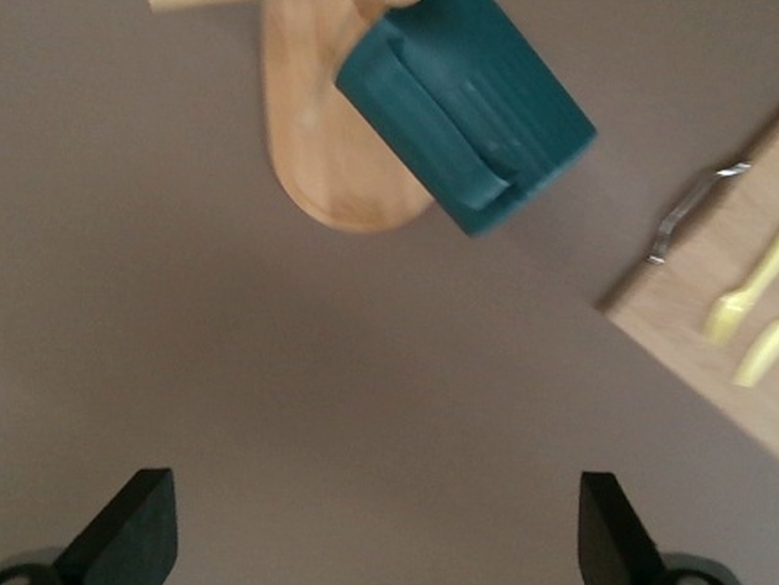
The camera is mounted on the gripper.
alignment offset from the tool axis to the cup at (468, 103): 1.2 inches to the right, 4.4 inches up
estimated depth of the cup at (468, 103): 10.8 inches
